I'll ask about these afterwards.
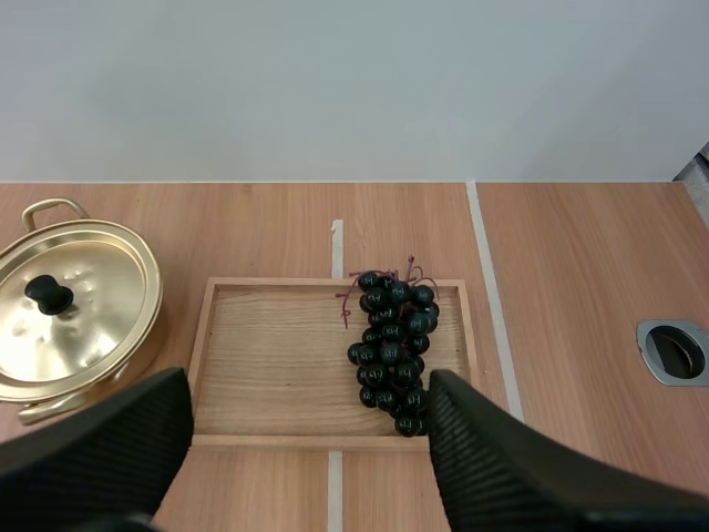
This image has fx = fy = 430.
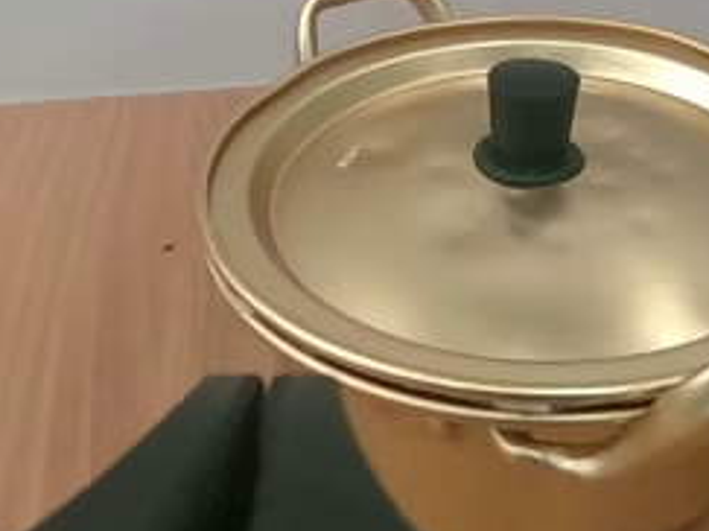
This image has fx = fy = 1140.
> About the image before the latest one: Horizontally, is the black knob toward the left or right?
left
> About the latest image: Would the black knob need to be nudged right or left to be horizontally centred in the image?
left
